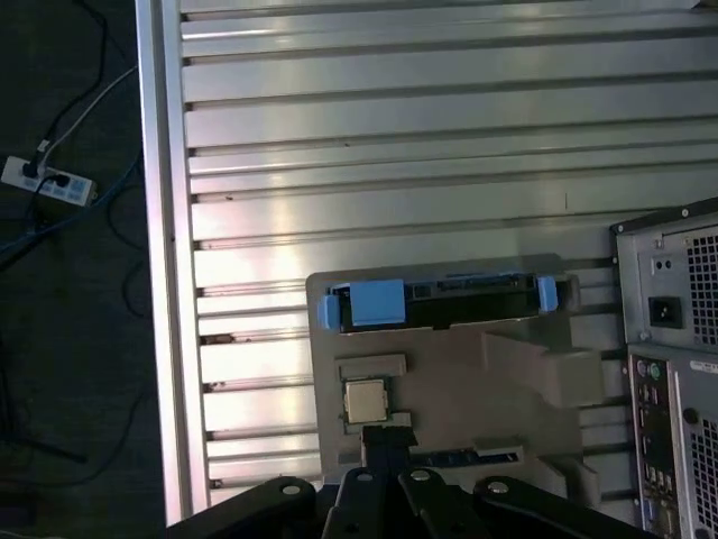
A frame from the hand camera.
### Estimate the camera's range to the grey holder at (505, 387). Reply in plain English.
The grey holder at (505, 387) sits about 37.1 cm away.

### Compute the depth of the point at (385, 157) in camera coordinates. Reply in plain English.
I'd estimate 38.4 cm.

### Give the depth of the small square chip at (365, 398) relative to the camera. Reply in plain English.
About 35.3 cm.

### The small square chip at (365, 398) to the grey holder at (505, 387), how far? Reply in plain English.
The distance is about 11.9 cm.

